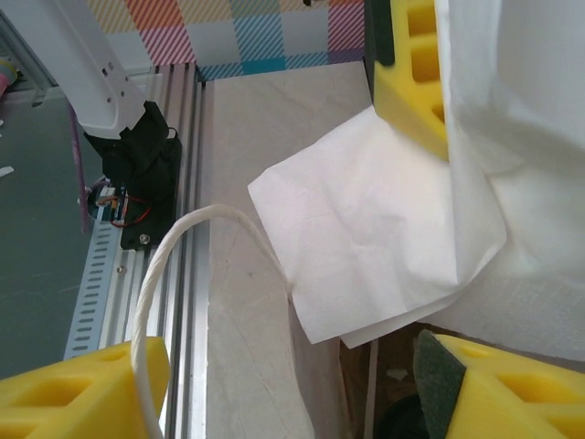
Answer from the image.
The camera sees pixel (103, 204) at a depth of fifty-two centimetres.
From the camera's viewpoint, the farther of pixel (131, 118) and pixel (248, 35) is pixel (248, 35).
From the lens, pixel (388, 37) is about eleven centimetres away.
